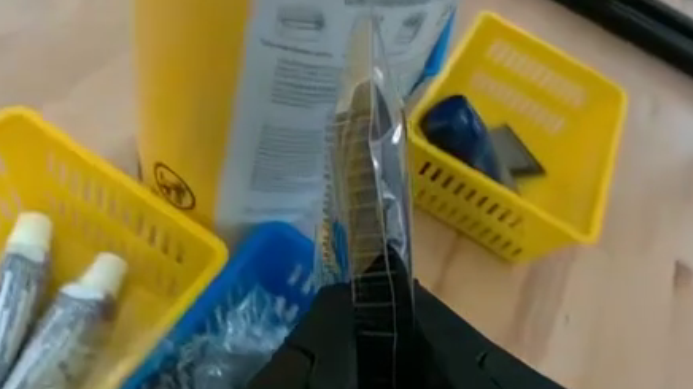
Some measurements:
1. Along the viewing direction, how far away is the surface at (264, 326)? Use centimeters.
Approx. 20.2 centimeters.
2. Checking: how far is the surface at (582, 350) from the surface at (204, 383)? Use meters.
Approx. 0.217 meters.
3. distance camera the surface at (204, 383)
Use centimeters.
Approx. 17.7 centimeters.
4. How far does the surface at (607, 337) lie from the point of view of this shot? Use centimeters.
Approx. 30.2 centimeters.
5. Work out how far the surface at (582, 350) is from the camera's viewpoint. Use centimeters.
Approx. 29.2 centimeters.
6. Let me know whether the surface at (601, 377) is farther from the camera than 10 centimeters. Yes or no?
Yes.
